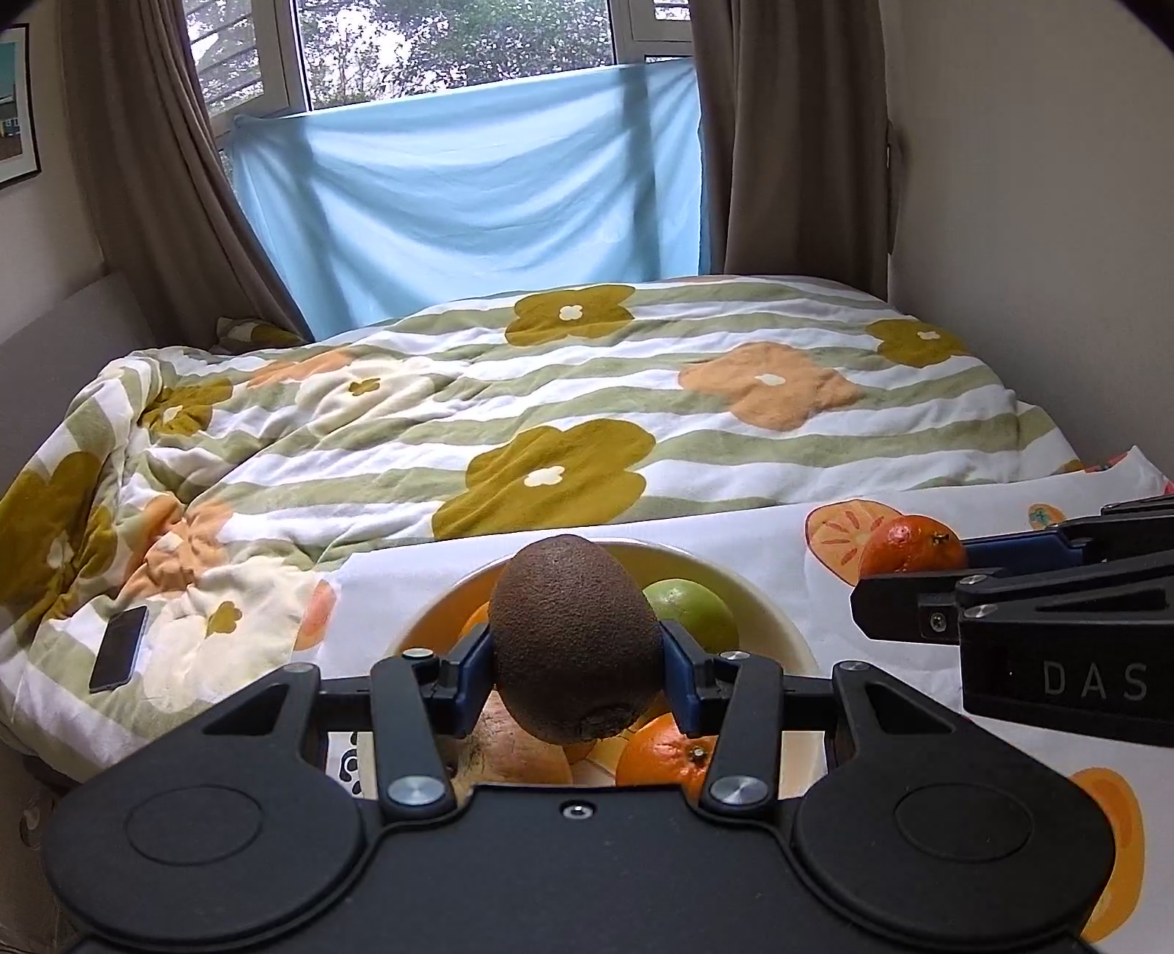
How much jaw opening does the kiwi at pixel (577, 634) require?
4.2 centimetres.
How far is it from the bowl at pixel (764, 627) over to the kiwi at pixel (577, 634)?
14.2 centimetres.
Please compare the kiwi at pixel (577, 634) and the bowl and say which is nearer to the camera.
The kiwi.
